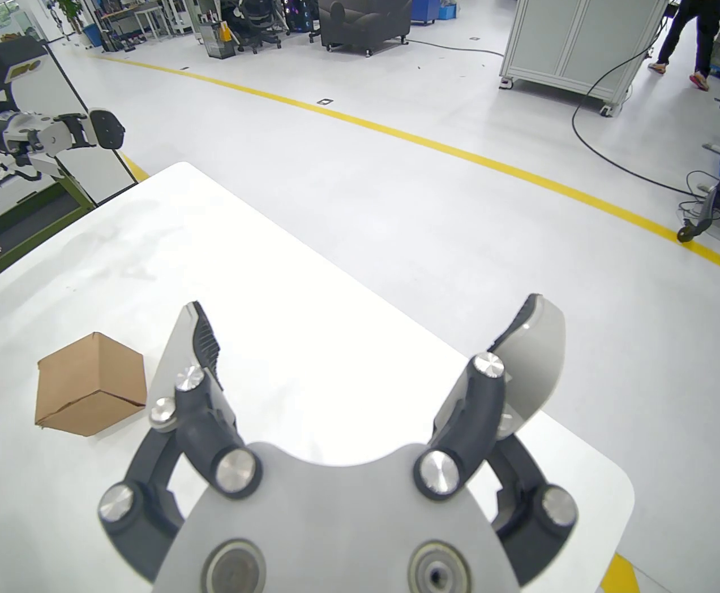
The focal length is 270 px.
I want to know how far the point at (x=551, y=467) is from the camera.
27.3 centimetres

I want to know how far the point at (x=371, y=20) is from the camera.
231.8 centimetres

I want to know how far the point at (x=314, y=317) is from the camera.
38.6 centimetres

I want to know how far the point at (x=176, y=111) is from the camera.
217.9 centimetres

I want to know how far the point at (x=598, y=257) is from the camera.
118.1 centimetres

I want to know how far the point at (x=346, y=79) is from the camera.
238.9 centimetres

